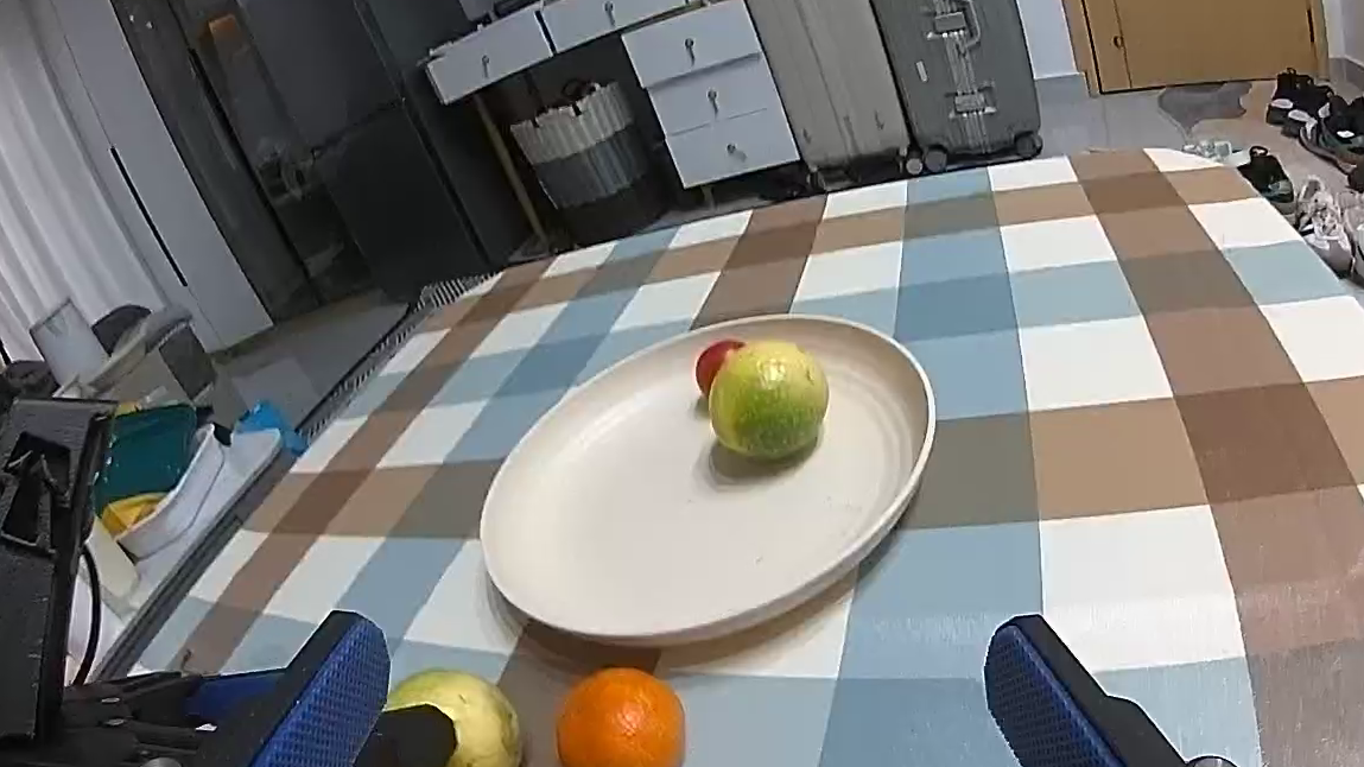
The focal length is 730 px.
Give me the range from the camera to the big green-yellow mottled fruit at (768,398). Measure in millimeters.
281mm.
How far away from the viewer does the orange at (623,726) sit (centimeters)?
19.2cm.
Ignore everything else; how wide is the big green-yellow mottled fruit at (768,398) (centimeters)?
4.7cm.
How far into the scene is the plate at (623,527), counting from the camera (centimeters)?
31.1cm.
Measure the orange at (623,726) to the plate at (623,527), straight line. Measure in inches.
4.9in.
